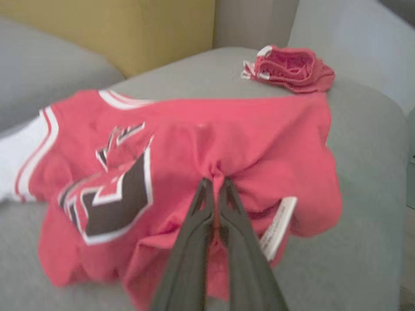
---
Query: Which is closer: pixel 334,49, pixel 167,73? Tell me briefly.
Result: Pixel 167,73, I think.
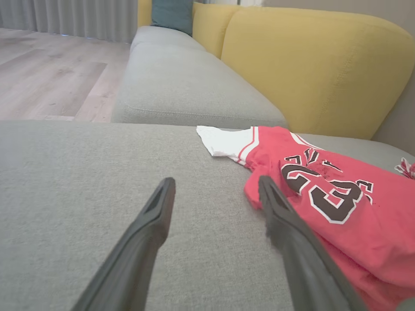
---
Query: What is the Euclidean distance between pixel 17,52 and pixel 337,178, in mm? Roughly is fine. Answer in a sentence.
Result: My estimate is 2759 mm.
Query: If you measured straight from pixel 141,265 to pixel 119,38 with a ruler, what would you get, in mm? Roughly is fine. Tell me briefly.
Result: approx 3848 mm
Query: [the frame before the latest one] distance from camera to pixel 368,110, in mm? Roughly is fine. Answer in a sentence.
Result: I'd estimate 361 mm.
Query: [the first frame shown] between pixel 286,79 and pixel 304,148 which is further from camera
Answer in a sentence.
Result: The farther one is pixel 286,79.
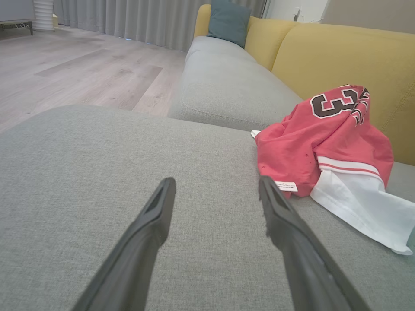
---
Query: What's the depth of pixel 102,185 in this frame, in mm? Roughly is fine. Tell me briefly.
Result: 241 mm.
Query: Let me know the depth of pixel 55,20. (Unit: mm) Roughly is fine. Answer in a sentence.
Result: Its depth is about 2802 mm.
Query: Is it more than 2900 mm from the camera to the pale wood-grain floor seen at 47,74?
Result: No.
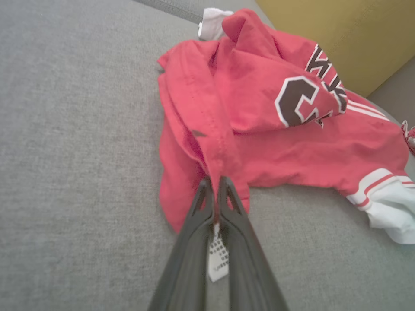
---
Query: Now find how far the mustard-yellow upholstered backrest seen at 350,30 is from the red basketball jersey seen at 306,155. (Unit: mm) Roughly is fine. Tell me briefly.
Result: Somewhere around 547 mm.
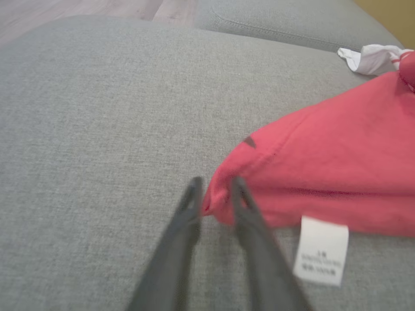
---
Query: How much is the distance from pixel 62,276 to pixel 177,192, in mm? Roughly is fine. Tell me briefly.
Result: Approximately 67 mm.
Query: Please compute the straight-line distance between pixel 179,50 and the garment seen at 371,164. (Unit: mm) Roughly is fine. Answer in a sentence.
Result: That's roughly 210 mm.
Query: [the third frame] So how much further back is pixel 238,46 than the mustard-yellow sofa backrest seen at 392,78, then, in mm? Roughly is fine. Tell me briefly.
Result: Close to 1685 mm.
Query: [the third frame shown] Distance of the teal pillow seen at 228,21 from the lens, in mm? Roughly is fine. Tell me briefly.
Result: Looks like 2438 mm.
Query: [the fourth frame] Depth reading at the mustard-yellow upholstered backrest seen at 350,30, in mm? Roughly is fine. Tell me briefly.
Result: Roughly 519 mm from the viewpoint.
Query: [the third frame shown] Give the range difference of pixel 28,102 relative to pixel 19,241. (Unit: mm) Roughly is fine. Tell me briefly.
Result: About 938 mm further away.
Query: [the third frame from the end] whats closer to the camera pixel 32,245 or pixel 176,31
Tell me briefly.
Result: Closer: pixel 32,245
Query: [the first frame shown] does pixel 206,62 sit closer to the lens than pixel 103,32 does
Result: Yes.
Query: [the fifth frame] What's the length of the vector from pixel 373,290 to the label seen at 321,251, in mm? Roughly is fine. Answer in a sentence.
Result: That's roughly 33 mm.
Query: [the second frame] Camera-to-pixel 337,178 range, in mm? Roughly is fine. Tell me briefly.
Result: About 248 mm.
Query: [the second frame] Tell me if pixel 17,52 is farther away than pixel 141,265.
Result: Yes.
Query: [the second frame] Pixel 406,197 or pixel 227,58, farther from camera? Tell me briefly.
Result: Pixel 227,58.
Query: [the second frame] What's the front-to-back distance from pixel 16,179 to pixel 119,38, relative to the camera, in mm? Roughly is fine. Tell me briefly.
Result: About 2974 mm.
